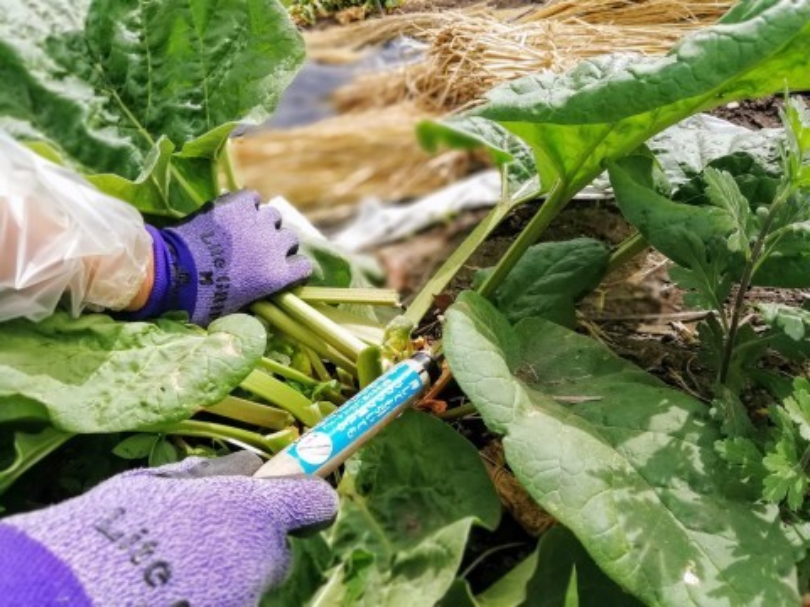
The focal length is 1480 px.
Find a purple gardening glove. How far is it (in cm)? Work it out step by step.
Pixel: (221, 260)
Edges: (127, 316), (294, 233)
Size in the image = sqrt((294 - 127)**2 + (316 - 233)**2) = 186 px
True size ~ 15.3 cm
Distance = focal length * true size / size in the image = 1480 * 15.3 / 186 = 121.7 cm
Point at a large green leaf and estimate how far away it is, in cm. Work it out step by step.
Pixel: (550, 280)
Edges: (496, 306), (608, 253)
Size in the image = sqrt((608 - 496)**2 + (306 - 253)**2) = 124 px
True size ~ 10.2 cm
Distance = focal length * true size / size in the image = 1480 * 10.2 / 124 = 121.7 cm
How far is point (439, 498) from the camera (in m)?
1.105
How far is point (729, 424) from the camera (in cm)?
106.3
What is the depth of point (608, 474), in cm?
102.3
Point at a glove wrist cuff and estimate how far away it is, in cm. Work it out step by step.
Pixel: (169, 279)
Edges: (162, 312), (174, 236)
Size in the image = sqrt((174 - 162)**2 + (312 - 236)**2) = 77 px
True size ~ 6.2 cm
Distance = focal length * true size / size in the image = 1480 * 6.2 / 77 = 119.2 cm
